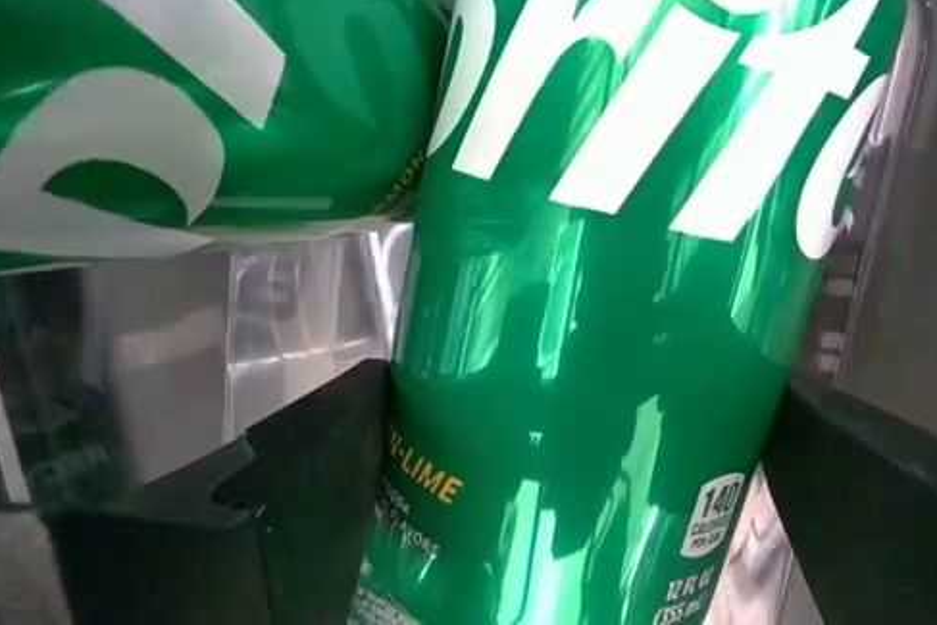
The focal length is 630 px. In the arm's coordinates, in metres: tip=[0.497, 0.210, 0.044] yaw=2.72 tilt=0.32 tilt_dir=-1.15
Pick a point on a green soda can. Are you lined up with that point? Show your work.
Green soda can: pixel (610, 318)
Spot straight below the gripper: (577, 392)
Error right in the picture ~ 0.008 m
Error up in the picture ~ 0.019 m
Picture right, in the arm's axes = (cos(yaw), sin(yaw)) = (cos(2.72), sin(2.72)) = (-0.912, 0.409)
Picture up, in the arm's axes = (-sin(yaw), cos(yaw)) = (-0.409, -0.912)
Move = error right * picture right + error up * picture up = 0.008 * (-0.912, 0.409) + 0.019 * (-0.409, -0.912) = (-0.015, -0.014) m
New position = tip + move = (0.497, 0.210) + (-0.015, -0.014) = (0.482, 0.196) m
Length of the move = sqrt((-0.015)**2 + (-0.014)**2) = 0.021 m
Lined up (within 0.02 m)? 0.021 >= 0.02, so no
